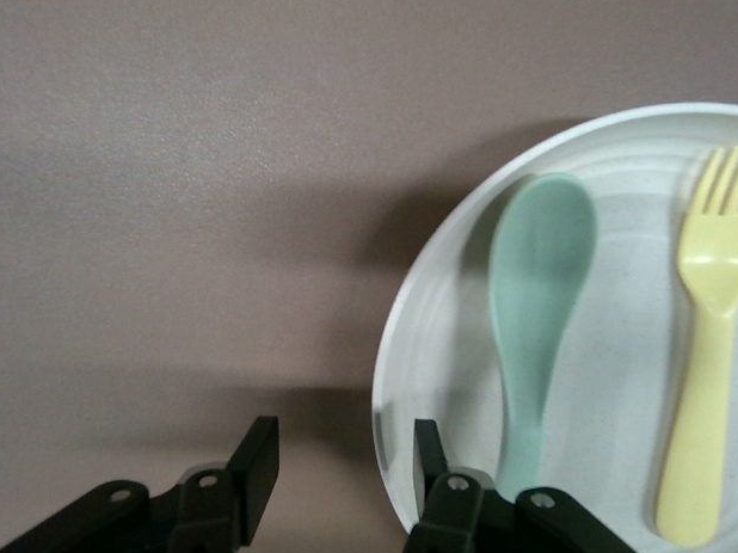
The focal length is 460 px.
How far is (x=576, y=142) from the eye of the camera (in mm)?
156

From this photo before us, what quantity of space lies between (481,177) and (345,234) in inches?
2.08

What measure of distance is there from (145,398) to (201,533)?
99 millimetres

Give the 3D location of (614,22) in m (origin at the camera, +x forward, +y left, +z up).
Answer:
(0.159, -0.084, 0.087)

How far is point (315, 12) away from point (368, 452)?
0.161 meters

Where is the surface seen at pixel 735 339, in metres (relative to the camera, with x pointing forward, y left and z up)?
(0.180, -0.145, -0.025)

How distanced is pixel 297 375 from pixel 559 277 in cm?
10.2

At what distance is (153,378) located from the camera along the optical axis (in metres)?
0.173

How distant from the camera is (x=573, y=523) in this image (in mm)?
100

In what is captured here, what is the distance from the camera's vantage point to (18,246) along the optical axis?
163mm

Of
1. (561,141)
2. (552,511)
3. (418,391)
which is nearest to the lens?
(552,511)

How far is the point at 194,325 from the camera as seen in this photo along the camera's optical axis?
0.171 meters

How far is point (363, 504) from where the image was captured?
18.6 cm

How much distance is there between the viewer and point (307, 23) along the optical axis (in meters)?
0.155

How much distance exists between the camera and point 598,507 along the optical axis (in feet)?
0.624

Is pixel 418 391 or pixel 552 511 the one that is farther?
pixel 418 391
